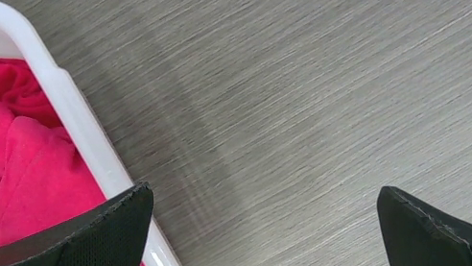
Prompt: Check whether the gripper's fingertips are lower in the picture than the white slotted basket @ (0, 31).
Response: Yes

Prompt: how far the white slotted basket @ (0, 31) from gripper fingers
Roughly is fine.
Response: Around 187 mm

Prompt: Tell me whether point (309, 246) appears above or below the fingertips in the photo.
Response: Below

